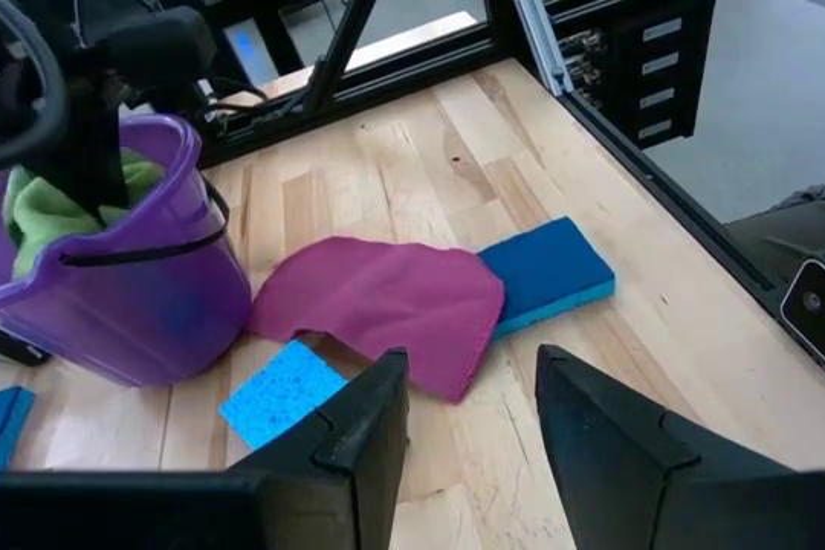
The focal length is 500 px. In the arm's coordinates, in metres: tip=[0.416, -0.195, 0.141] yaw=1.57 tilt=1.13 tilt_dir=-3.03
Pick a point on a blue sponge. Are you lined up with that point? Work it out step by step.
Blue sponge: at (547, 275)
Where the gripper would land, going straight down: below the picture
Error right in the picture ≈ 0.032 m
Error up in the picture ≈ 0.154 m
Picture right, in the arm's axes = (cos(yaw), sin(yaw)) = (cos(1.57), sin(1.57)) = (0.001, 1.000)
Picture up, in the arm's axes = (-sin(yaw), cos(yaw)) = (-1.000, 0.001)
Move = error right × picture right + error up × picture up = 0.032 × (0.001, 1.000) + 0.154 × (-1.000, 0.001) = (-0.154, 0.032) m
New position = tip + move = (0.416, -0.195) + (-0.154, 0.032) = (0.262, -0.163) m
Distance to move = √((-0.154)² + 0.032²) = 0.157 m
Lined up (within 0.02 m)? 0.157 ≥ 0.02, so no
